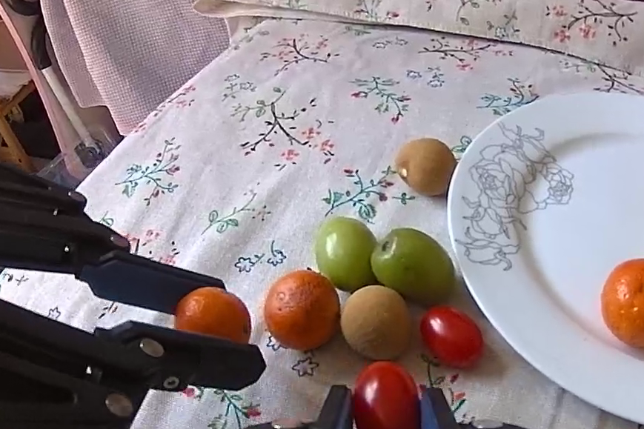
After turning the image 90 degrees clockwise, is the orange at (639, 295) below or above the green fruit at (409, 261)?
below
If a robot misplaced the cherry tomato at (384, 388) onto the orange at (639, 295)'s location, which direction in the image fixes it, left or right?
left
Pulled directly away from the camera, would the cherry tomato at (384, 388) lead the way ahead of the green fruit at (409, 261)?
no
